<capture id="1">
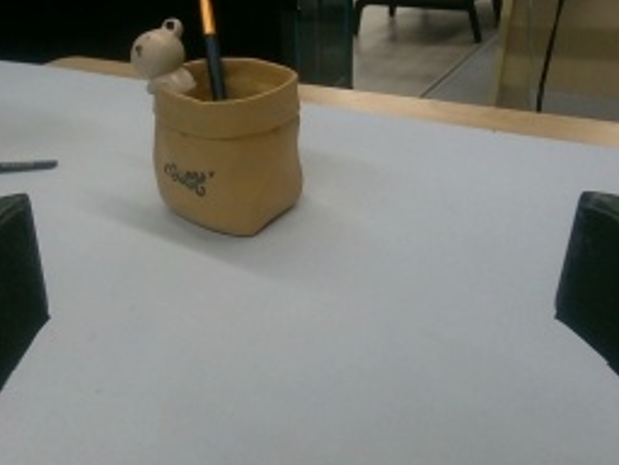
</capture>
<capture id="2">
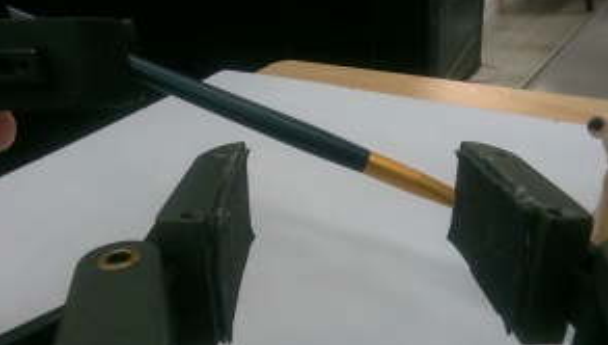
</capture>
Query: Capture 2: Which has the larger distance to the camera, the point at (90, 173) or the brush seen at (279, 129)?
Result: The point at (90, 173), by depth.
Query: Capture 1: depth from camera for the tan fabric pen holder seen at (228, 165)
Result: Depth: 26 cm.
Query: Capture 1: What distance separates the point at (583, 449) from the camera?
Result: It's about 17 cm away.
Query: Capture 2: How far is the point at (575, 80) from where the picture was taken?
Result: I'd estimate 202 cm.
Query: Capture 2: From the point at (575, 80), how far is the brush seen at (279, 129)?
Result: They're about 230 cm apart.
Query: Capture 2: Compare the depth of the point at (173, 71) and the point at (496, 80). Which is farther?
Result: The farther one is the point at (496, 80).
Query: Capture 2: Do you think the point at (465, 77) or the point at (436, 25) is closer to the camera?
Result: The point at (436, 25), by the look of it.
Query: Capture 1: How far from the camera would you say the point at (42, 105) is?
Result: 48 cm, roughly.
